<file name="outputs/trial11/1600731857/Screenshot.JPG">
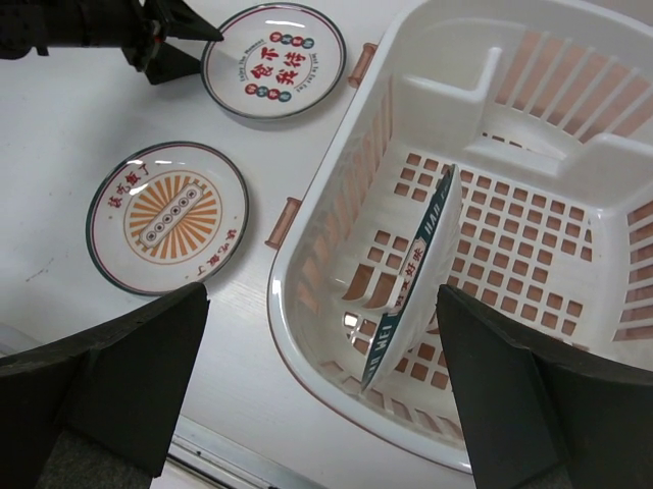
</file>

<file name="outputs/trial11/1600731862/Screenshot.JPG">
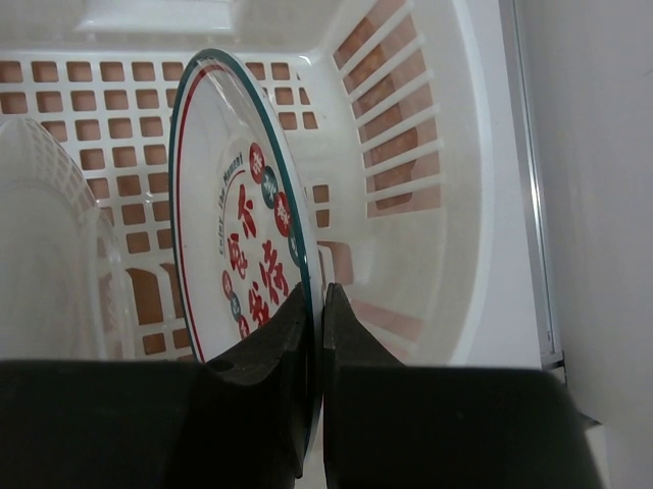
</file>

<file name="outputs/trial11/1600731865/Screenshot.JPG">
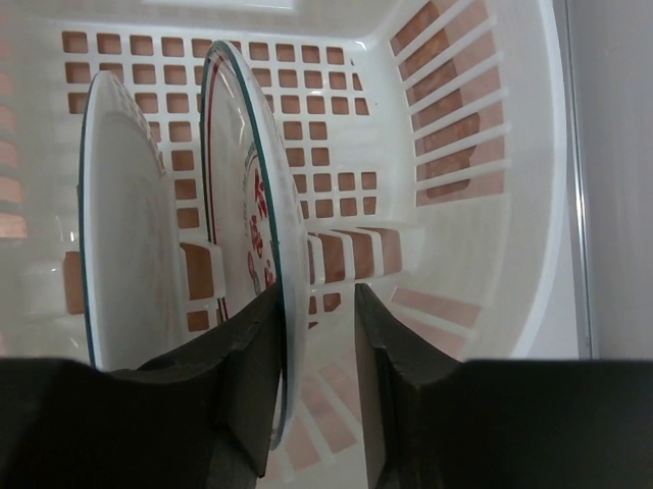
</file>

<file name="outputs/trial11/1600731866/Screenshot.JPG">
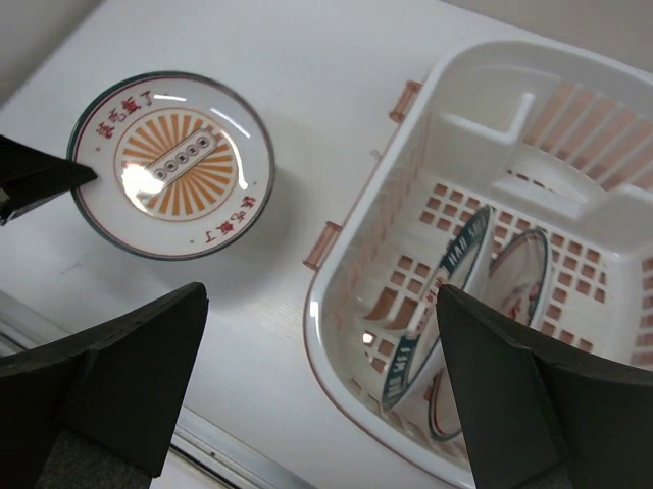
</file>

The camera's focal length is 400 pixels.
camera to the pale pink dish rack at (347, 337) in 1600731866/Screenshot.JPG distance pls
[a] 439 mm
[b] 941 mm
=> a
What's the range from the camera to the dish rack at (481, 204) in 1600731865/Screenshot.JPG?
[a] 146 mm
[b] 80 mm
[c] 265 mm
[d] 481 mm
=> c
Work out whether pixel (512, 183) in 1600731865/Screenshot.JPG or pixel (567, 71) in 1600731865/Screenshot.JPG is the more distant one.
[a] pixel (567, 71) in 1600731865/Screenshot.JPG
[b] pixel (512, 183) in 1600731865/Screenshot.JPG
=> a
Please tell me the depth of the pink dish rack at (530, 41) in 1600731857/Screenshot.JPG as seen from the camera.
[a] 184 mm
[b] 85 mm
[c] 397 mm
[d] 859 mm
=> c
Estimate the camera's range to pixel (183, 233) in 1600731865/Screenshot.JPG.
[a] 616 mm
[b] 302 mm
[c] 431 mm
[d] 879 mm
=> b
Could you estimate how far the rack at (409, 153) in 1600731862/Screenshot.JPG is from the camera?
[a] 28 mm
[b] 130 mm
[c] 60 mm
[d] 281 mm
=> d
